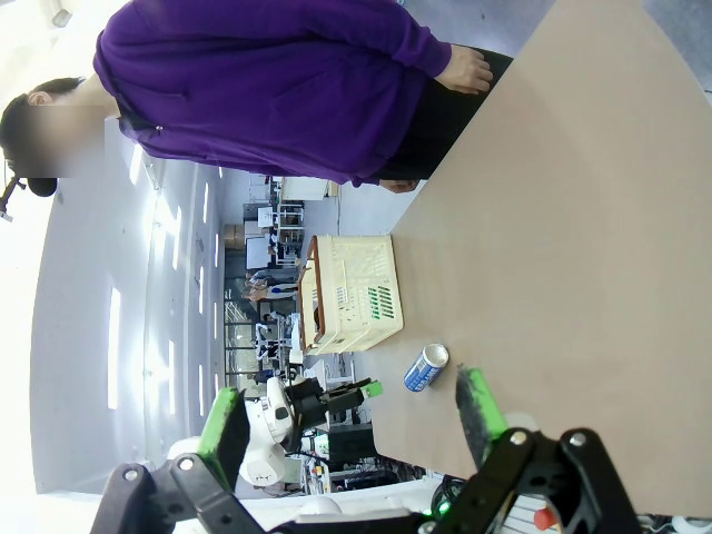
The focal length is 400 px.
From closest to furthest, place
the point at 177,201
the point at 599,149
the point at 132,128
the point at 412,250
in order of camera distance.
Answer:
the point at 599,149
the point at 132,128
the point at 412,250
the point at 177,201

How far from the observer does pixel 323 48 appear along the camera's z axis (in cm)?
58.6

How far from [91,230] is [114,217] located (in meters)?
0.38

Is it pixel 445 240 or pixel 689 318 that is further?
pixel 445 240

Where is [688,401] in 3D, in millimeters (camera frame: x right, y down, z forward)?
(297, 113, 259)

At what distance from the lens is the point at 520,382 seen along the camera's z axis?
523mm

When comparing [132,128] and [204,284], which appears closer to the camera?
[132,128]

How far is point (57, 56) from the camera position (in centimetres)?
229.4

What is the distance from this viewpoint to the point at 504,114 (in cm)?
55.4

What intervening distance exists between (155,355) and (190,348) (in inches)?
31.71

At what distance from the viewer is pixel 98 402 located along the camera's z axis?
263.5 cm

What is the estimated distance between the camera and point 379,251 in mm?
1009

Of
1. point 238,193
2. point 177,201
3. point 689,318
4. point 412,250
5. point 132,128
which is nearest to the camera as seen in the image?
point 689,318

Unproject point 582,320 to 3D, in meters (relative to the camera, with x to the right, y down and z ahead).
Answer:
(0.258, 0.053, 0.410)

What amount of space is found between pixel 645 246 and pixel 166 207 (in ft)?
15.06

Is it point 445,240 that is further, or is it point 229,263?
point 229,263

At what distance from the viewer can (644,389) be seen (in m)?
0.31

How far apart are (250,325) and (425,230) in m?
4.25

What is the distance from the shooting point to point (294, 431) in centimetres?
66.7

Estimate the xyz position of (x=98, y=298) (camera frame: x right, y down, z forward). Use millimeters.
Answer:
(-2127, 196, 2843)

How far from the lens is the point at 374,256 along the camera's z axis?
3.281 ft

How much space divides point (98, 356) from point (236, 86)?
119.09 inches

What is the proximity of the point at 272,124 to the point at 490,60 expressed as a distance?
1.495 ft
